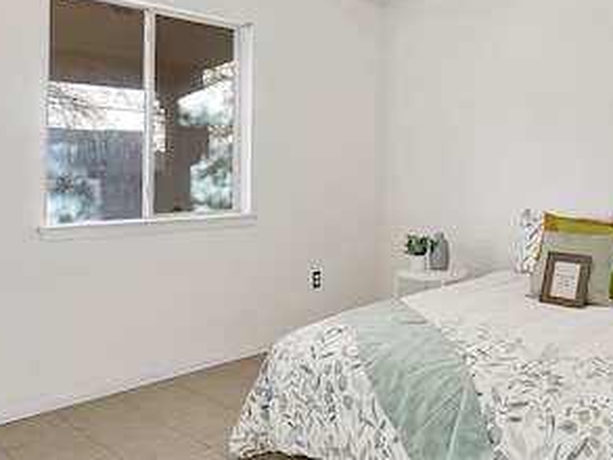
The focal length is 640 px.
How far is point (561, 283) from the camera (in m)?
3.049
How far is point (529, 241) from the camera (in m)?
3.791
